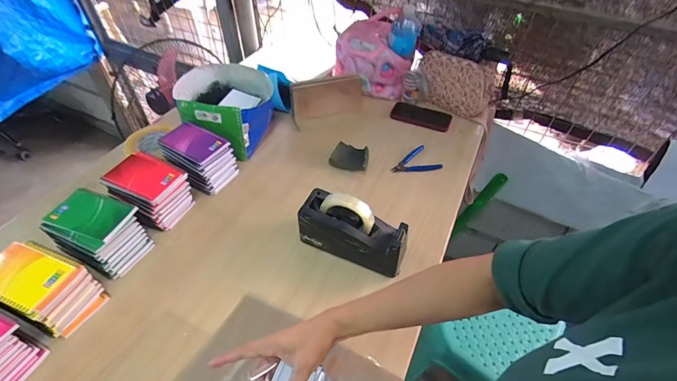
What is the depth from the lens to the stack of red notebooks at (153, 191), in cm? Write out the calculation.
Edges: (121, 160), (183, 215)
Real span across the line of sight ≈ 17.7 cm
Span in the image = √((183 - 121)² + (215 - 160)²) = 83 px
Focal length ≈ 340 px
Distance = focal length · real span / span in the image = 340 · 17.7 / 83 = 72.5 cm
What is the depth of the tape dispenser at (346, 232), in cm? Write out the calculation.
Edges: (300, 208), (405, 252)
Real span across the line of sight ≈ 22.5 cm
Span in the image = √((405 - 300)² + (252 - 208)²) = 114 px
Distance = focal length · real span / span in the image = 340 · 22.5 / 114 = 67.1 cm
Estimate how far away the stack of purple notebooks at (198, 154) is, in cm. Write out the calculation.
Edges: (174, 128), (228, 183)
Real span across the line of sight ≈ 18.1 cm
Span in the image = √((228 - 174)² + (183 - 128)²) = 77 px
Distance = focal length · real span / span in the image = 340 · 18.1 / 77 = 79.9 cm
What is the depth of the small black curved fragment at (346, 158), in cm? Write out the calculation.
Edges: (331, 153), (368, 161)
Real span across the line of sight ≈ 9.6 cm
Span in the image = √((368 - 331)² + (161 - 153)²) = 38 px
Distance = focal length · real span / span in the image = 340 · 9.6 / 38 = 85.9 cm
